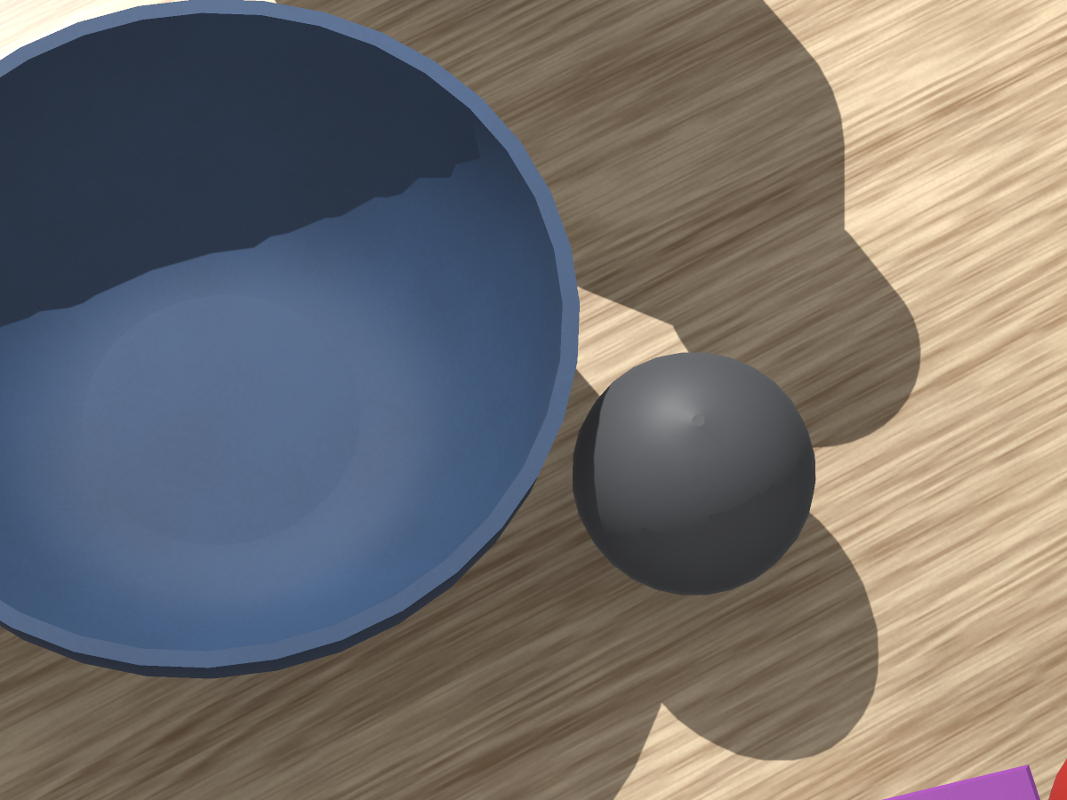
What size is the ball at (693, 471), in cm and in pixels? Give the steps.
True size: about 4.2 cm
Edge pixels: (693, 353), (693, 594)
Size in the image = 594 - 353 = 241 px
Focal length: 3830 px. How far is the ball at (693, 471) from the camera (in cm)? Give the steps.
Depth = focal length * true size / size in the image = 3830 * 4.2 / 241 = 66.7 cm
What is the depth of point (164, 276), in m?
0.709
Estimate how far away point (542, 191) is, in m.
0.672
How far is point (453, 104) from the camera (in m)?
0.682
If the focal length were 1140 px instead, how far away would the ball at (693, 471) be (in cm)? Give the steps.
Depth = focal length * true size / size in the image = 1140 * 4.2 / 241 = 19.9 cm
